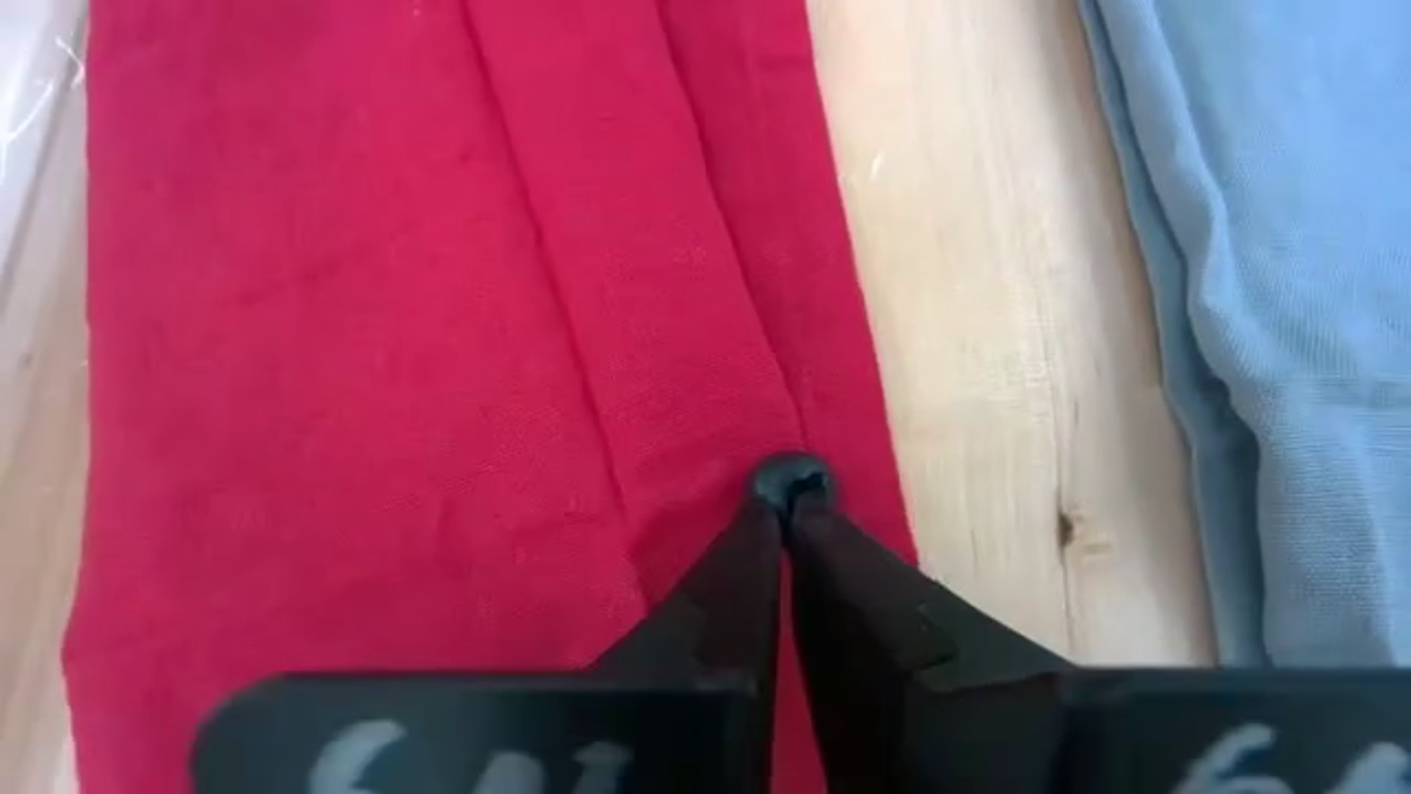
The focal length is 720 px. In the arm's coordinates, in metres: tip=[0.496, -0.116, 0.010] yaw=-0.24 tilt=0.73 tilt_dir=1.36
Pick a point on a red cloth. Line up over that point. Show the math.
Red cloth: pixel (477, 316)
Spot straight below the gripper: (776, 536)
Error right in the picture ≈ -0.054 m
Error up in the picture ≈ 0.039 m
Picture right, in the arm's axes = (cos(yaw), sin(yaw)) = (cos(-0.24), sin(-0.24)) = (0.971, -0.238)
Picture up, in the arm's axes = (-sin(yaw), cos(yaw)) = (0.238, 0.971)
Move = error right × picture right + error up × picture up = -0.054 × (0.971, -0.238) + 0.039 × (0.238, 0.971) = (-0.043, 0.051) m
New position = tip + move = (0.496, -0.116) + (-0.043, 0.051) = (0.453, -0.065) m
Distance to move = √((-0.043)² + 0.051²) = 0.067 m
Lined up to begin with (within 0.02 m)? 0.067 ≥ 0.02, so no
